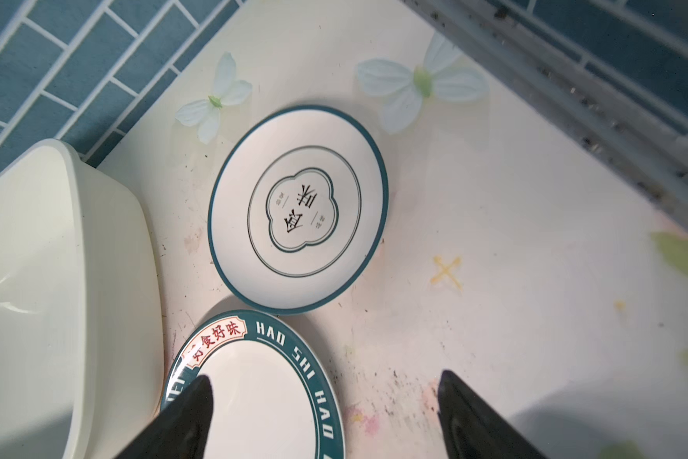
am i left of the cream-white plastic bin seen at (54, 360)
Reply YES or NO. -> NO
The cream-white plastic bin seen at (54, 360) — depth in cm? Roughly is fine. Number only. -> 34
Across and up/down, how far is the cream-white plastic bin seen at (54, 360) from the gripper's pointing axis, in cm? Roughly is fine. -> left 34 and down 20
